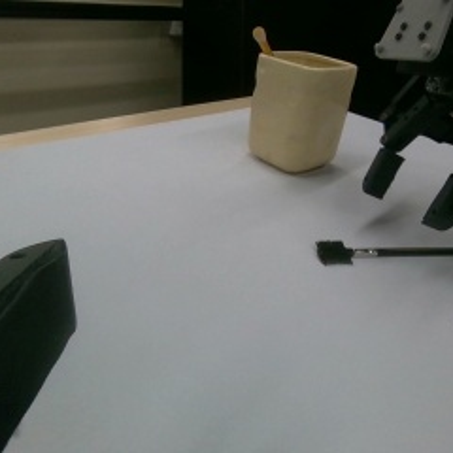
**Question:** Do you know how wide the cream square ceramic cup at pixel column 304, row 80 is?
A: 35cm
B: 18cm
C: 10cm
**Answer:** C

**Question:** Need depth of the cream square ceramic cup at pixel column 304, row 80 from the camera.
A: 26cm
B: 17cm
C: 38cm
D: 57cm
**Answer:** C

